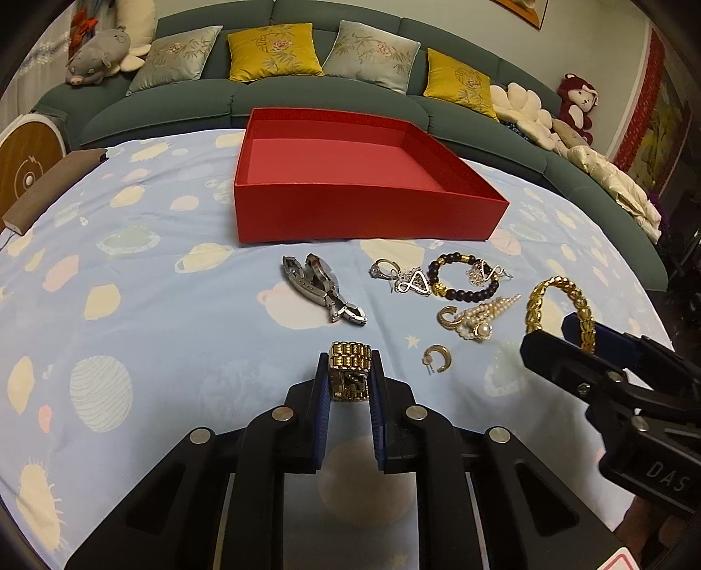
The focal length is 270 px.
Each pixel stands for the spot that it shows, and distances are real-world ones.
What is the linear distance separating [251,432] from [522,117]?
1.774m

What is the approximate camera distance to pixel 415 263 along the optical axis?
0.210m

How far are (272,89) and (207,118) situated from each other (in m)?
0.243

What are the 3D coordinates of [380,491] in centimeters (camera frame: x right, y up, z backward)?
(1.3, -9.3, -10.4)

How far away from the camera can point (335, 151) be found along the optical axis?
331mm

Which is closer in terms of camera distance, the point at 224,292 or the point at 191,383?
the point at 191,383

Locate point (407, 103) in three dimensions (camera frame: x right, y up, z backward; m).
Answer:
(0.211, 0.724, -0.827)

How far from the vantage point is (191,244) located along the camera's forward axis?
179 mm

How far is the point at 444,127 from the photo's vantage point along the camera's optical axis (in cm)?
83.9

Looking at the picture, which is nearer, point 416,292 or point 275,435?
point 275,435

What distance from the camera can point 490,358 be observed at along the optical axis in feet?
0.542

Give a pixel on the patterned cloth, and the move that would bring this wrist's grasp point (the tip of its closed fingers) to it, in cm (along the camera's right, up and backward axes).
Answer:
[145,272], offset (-14.9, 5.1, -2.4)

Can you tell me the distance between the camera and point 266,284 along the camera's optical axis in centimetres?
16.9

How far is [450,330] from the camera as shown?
175 mm

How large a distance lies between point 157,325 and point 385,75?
4.386ft

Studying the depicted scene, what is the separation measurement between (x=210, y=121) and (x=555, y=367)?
1.018 m

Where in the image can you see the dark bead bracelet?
[464,276]

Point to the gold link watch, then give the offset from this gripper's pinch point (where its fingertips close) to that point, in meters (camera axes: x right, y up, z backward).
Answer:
[348,371], offset (-0.001, 0.004, 0.024)

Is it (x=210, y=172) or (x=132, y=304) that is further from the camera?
(x=210, y=172)

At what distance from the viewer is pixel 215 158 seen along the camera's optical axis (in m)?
0.274
